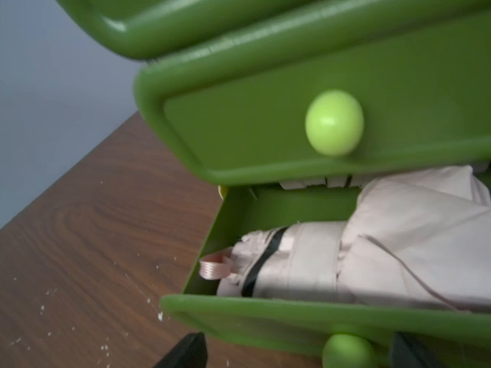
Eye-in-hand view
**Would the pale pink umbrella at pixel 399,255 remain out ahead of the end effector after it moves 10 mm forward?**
yes

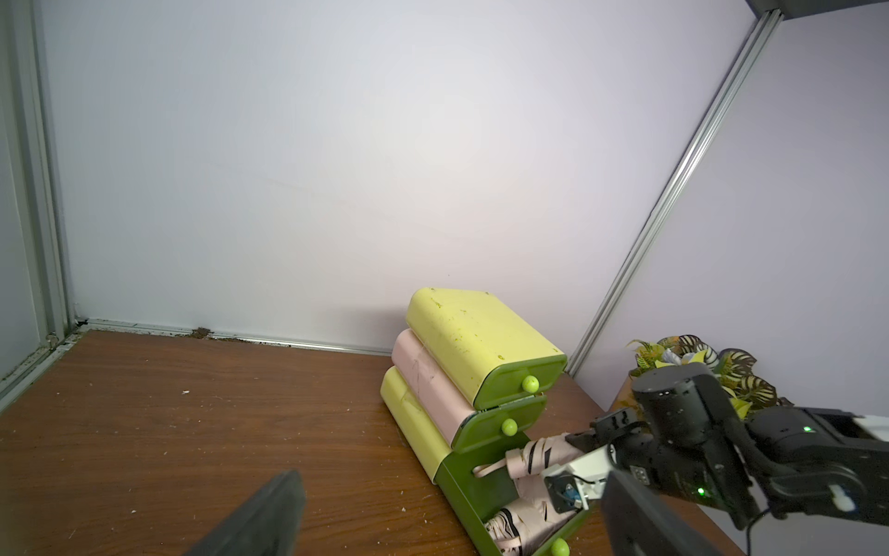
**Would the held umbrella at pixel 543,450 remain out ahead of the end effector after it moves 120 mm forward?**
yes

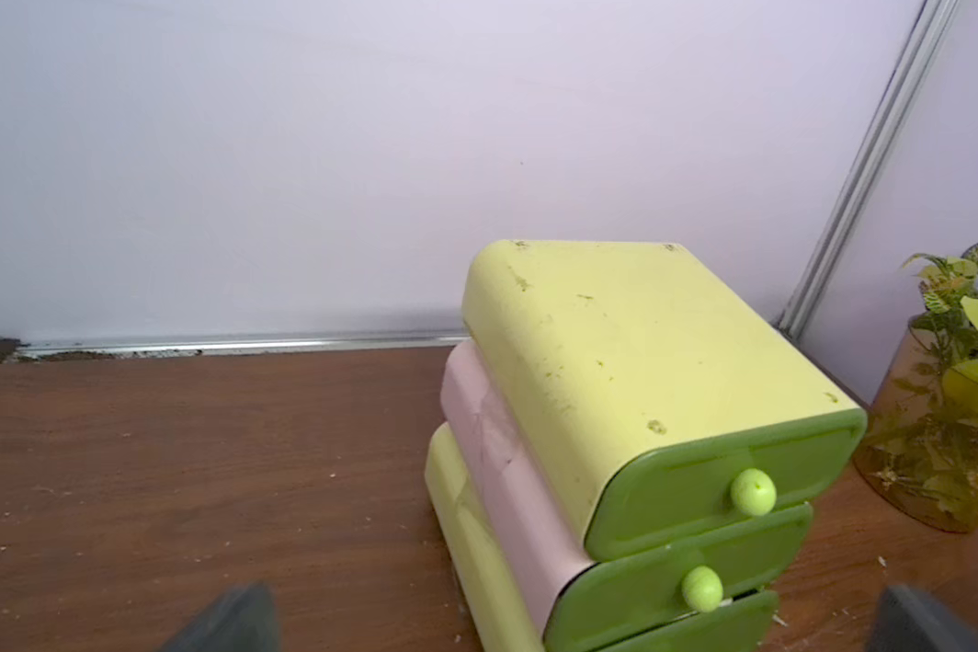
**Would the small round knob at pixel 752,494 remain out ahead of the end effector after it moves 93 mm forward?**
yes

